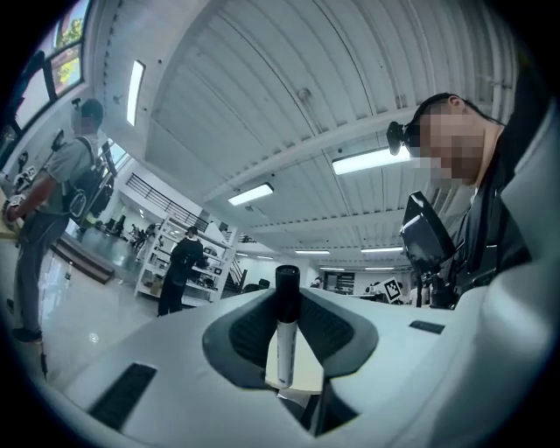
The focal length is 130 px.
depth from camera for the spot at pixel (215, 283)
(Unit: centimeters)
Its depth is about 335.2 cm.

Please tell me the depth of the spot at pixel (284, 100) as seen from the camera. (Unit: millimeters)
1162 mm from the camera.

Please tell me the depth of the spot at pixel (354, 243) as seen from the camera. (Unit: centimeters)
Roughly 400.2 cm.

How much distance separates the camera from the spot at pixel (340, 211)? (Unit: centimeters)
Approximately 272.8 cm.

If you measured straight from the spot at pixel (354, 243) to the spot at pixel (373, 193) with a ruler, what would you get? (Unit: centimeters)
Best guess: 244.0 cm.

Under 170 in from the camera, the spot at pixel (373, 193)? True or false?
true

